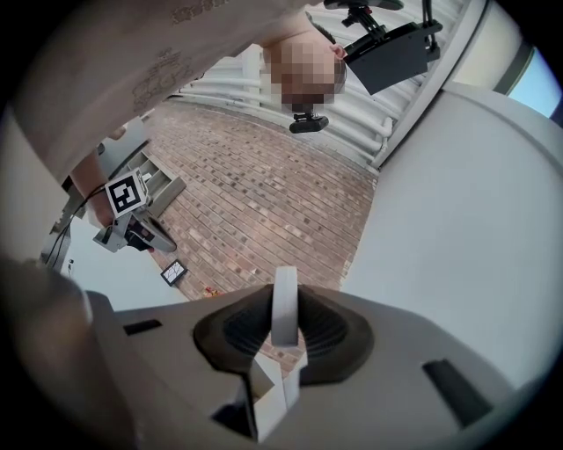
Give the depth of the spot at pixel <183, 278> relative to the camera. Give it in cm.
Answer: 71 centimetres
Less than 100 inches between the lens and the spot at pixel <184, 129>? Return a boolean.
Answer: true
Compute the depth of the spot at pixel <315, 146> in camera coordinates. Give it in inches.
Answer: 51 inches
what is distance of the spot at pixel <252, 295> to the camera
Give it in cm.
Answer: 9 centimetres
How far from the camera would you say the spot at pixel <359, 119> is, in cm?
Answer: 87 centimetres
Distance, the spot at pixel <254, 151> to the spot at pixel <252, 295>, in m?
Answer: 1.35 metres
